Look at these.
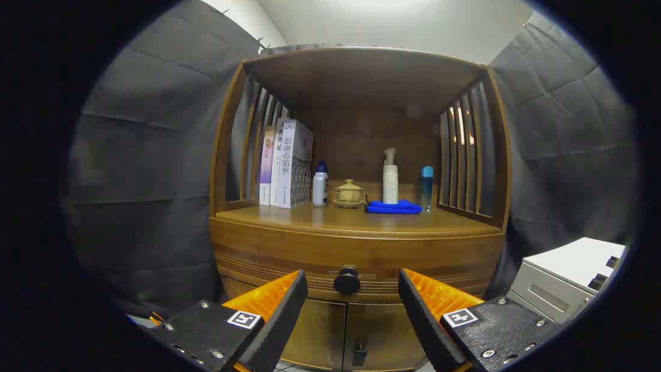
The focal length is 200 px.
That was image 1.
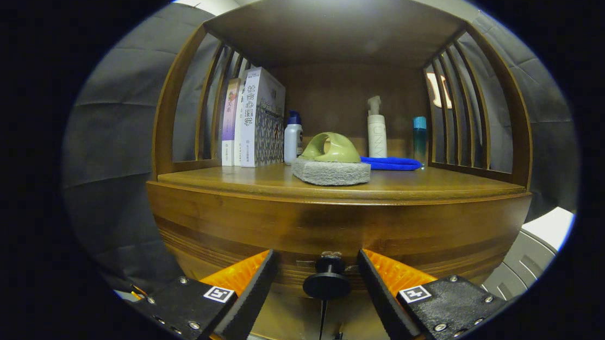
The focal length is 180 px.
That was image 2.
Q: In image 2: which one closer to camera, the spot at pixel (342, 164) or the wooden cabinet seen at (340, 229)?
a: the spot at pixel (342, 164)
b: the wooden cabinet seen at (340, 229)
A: b
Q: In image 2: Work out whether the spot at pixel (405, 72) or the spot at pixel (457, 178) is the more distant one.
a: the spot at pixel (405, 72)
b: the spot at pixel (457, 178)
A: a
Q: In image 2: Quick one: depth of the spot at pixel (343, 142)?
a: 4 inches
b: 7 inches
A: b
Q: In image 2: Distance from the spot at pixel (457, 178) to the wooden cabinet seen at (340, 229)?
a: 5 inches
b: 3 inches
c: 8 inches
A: c
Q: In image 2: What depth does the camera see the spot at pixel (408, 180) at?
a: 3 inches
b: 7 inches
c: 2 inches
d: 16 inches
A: b
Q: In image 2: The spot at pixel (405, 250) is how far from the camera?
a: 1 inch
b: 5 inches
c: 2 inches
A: b
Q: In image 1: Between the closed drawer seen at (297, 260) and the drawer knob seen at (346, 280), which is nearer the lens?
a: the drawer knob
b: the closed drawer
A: a
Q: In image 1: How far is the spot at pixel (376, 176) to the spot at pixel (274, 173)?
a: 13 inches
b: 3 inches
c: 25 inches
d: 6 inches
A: a
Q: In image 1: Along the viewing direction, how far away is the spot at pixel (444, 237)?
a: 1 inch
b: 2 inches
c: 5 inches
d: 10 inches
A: d
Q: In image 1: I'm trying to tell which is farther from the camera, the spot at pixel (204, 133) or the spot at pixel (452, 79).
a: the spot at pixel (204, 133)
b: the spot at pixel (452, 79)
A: a
